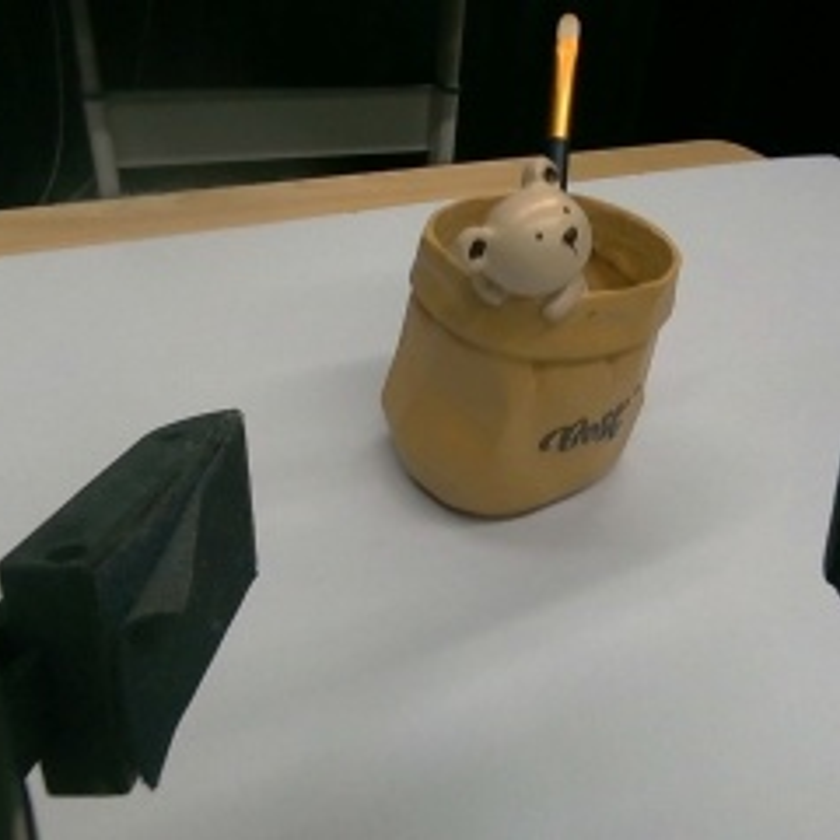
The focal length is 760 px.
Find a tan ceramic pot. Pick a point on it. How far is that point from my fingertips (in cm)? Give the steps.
Where the fingertips would meet: pixel (531, 471), depth ≈ 11.4 cm
Tan ceramic pot: pixel (512, 390), depth ≈ 20.5 cm
Forward = object depth − fingertip depth = 20.5 − 11.4 = 9.1 cm
Right of the fingertips ≈ 0.3 cm
Down from the fingertips ≈ -1.6 cm
Straight-line distance = √(forward² + right² + down²) = √(9.1² + 0.3² + (-1.6)²) = 9.2 cm
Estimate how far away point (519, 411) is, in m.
0.21
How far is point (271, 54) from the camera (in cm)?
156.2
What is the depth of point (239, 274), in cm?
34.2
